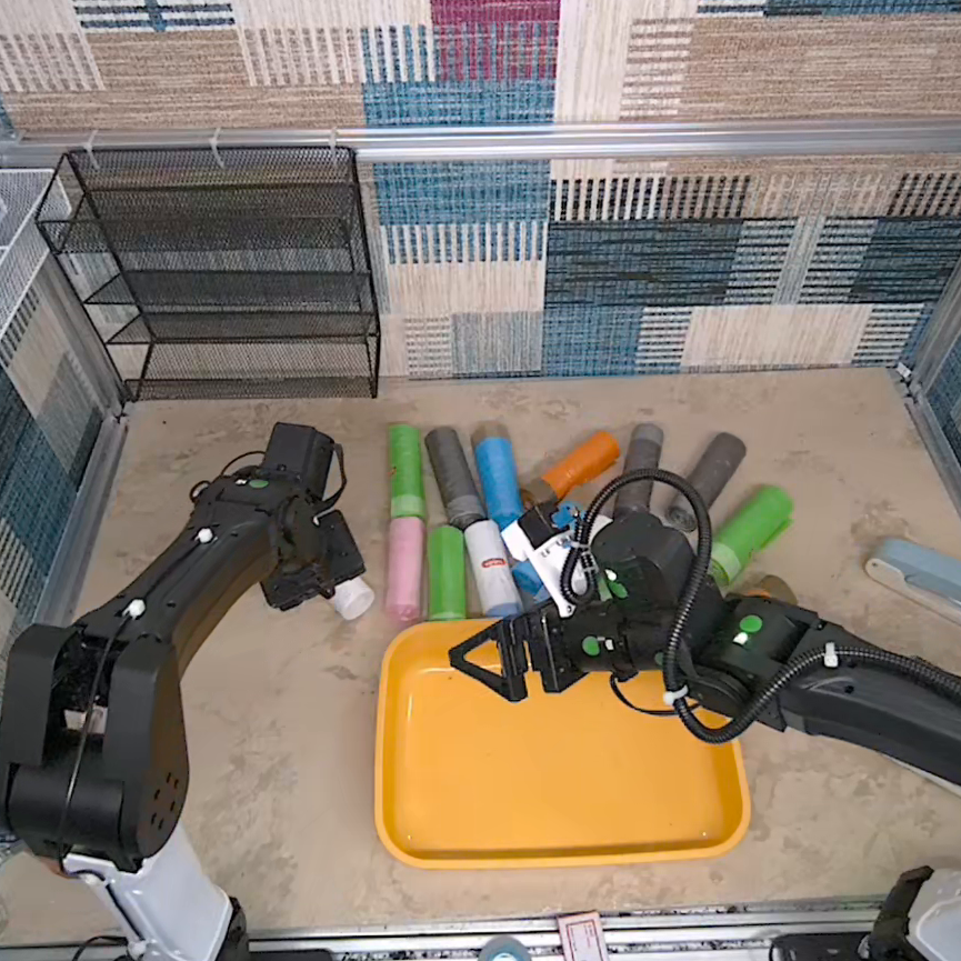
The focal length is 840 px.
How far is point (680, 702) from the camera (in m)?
0.593
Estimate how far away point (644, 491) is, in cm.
106.5
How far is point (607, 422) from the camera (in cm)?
117.8
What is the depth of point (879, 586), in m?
1.012
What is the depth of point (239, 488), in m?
0.689
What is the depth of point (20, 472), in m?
1.031
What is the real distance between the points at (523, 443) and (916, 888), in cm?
67.8
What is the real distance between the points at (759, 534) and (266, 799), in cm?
64.3
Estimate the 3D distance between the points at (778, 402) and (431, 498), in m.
0.522
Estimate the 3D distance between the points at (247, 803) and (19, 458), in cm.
50.8
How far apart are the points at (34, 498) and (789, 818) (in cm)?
95.4
